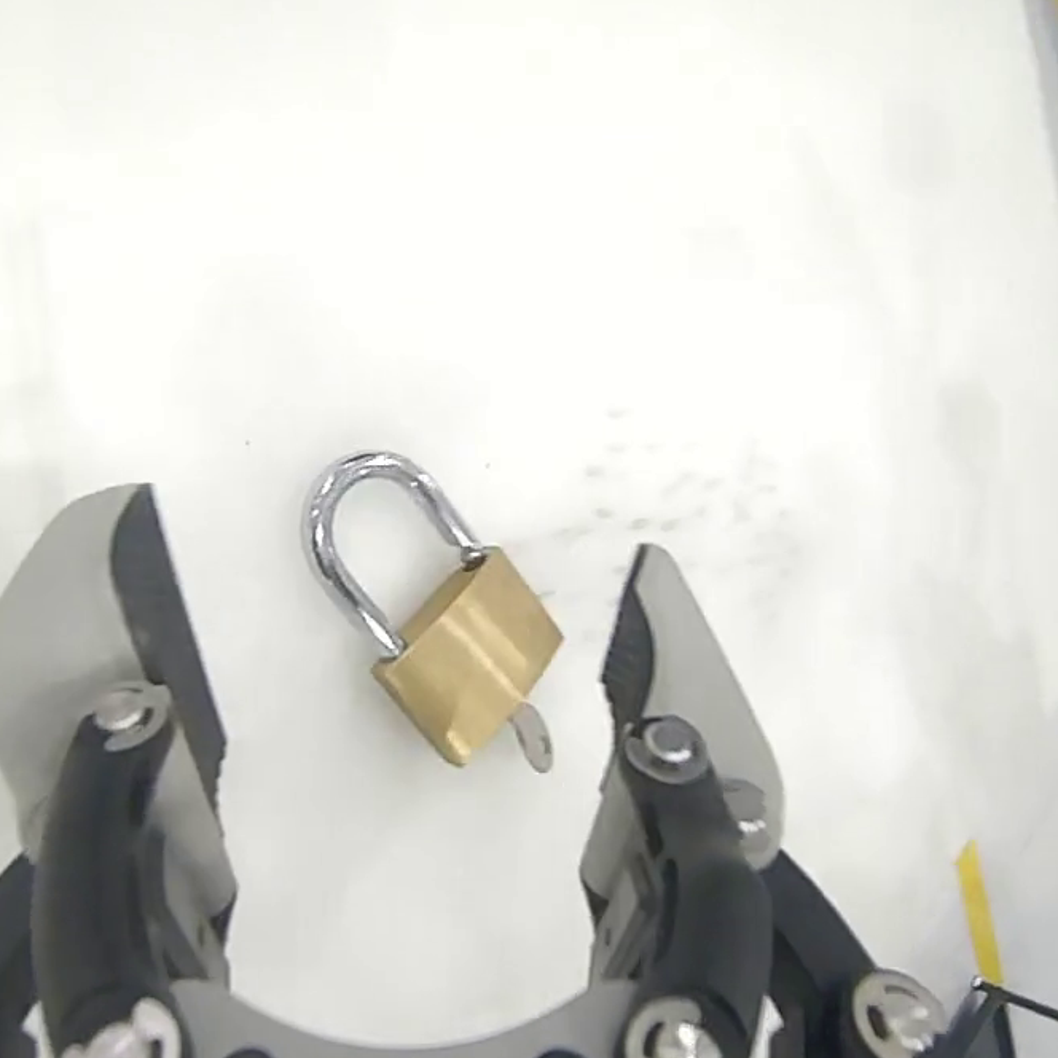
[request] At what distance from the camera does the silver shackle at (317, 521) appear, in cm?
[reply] 17 cm
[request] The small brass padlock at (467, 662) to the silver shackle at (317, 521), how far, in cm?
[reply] 5 cm
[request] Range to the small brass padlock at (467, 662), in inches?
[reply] 7 in
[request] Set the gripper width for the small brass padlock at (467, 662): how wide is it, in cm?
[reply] 4 cm
